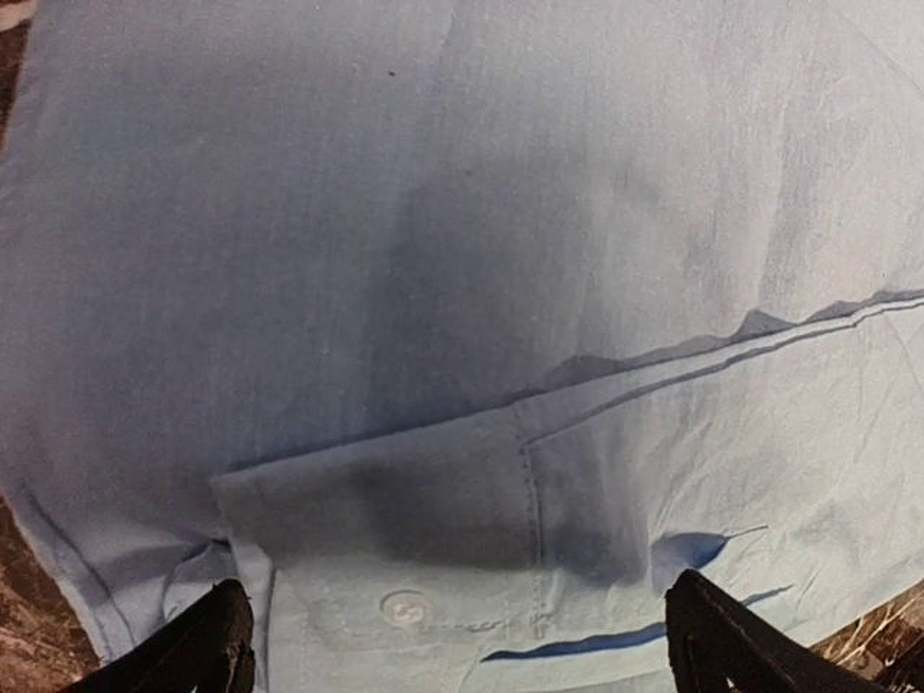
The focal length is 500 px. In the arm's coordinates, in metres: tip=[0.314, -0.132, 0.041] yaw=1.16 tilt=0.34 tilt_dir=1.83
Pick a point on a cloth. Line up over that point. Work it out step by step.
Cloth: at (443, 321)
Going straight down, the gripper lands at: (440, 563)
Offset right in the picture ≈ 0.002 m
Offset up in the picture ≈ 0.056 m
Picture right, in the arm's axes = (cos(yaw), sin(yaw)) = (cos(1.16), sin(1.16)) = (0.399, 0.917)
Picture up, in the arm's axes = (-sin(yaw), cos(yaw)) = (-0.917, 0.399)
Move = offset right × picture right + offset up × picture up = 0.002 × (0.399, 0.917) + 0.056 × (-0.917, 0.399) = (-0.051, 0.024) m
New position = tip + move = (0.314, -0.132) + (-0.051, 0.024) = (0.263, -0.108) m
Distance to move = √((-0.051)² + 0.024²) = 0.056 m
Lined up before the move (within 0.02 m)? 0.056 ≥ 0.02, so no
